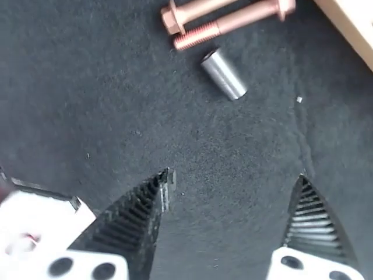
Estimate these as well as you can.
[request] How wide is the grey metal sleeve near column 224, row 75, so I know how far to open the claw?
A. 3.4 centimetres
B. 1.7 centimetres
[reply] B.
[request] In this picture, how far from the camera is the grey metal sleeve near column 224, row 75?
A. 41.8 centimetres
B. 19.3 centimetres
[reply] B.
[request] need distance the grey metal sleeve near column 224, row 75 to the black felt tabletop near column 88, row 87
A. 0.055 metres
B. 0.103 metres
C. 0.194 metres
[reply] B.
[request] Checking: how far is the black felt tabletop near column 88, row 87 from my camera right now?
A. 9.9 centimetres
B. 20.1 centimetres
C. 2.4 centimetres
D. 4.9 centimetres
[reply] B.
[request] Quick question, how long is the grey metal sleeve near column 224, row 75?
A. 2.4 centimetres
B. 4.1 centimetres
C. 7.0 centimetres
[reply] B.
